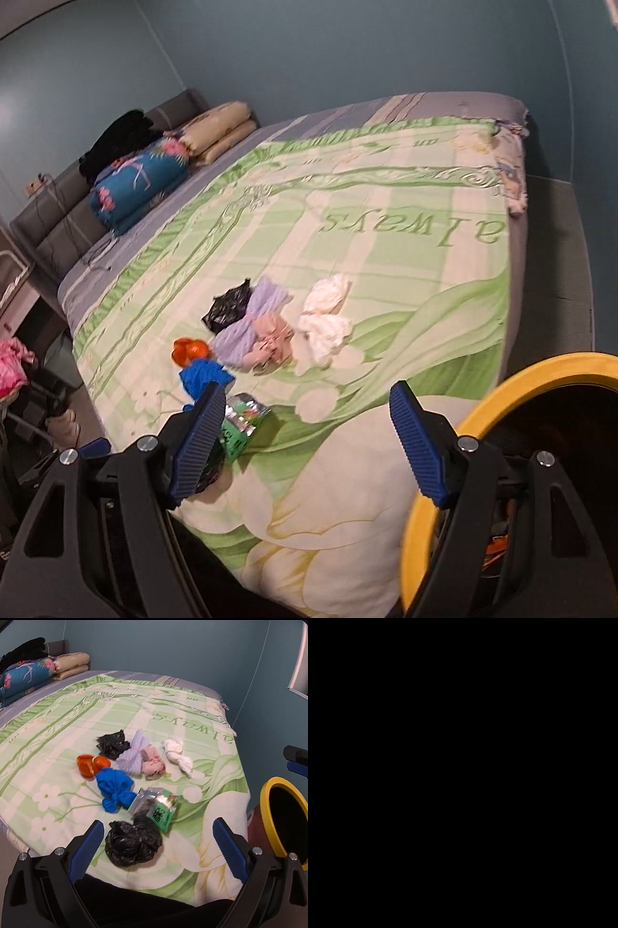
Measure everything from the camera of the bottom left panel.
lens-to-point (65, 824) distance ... 215 millimetres.
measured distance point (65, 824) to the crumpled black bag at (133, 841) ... 139 millimetres.
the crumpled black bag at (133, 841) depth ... 172 millimetres.
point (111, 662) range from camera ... 1433 millimetres.
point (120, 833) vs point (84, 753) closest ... Point (120, 833).
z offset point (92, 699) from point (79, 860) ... 553 millimetres.
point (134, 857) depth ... 174 millimetres.
